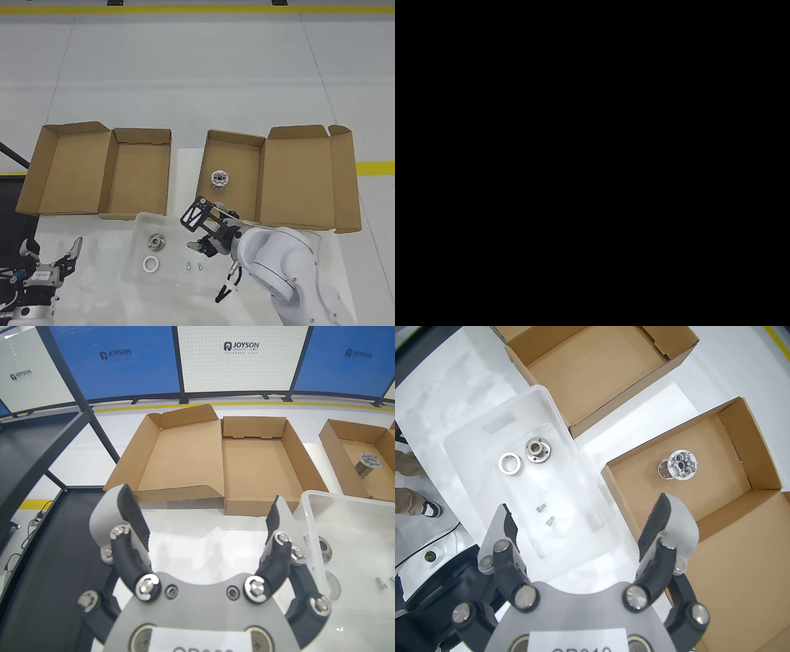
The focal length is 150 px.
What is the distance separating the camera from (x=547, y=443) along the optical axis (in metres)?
0.328

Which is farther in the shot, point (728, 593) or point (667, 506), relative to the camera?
point (728, 593)

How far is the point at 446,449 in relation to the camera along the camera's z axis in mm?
240

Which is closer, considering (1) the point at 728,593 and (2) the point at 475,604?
(2) the point at 475,604

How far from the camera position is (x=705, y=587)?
25.3 centimetres

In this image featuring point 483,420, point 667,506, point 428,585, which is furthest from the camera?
point 428,585

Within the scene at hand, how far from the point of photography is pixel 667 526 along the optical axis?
80mm

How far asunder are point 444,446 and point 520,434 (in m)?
0.130

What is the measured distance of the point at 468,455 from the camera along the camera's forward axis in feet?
0.912

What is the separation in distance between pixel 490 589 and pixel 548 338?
43.9cm

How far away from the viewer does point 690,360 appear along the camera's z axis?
78.0 cm

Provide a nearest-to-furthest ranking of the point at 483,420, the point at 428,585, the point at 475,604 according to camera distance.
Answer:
the point at 475,604
the point at 483,420
the point at 428,585

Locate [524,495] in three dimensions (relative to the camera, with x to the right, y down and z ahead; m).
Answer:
(-0.142, 0.016, 0.335)

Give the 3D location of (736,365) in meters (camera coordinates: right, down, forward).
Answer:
(0.899, -0.749, 0.784)

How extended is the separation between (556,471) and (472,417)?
23.4cm

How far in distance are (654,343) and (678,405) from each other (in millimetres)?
154

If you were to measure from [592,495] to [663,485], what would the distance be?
0.527ft

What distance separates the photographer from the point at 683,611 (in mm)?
65

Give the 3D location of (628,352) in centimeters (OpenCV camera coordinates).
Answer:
(9.6, -32.3, 33.2)

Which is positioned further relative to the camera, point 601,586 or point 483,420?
point 601,586

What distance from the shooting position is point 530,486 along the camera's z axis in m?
0.335

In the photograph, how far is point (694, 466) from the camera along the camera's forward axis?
0.905 feet

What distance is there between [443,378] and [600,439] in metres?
0.406
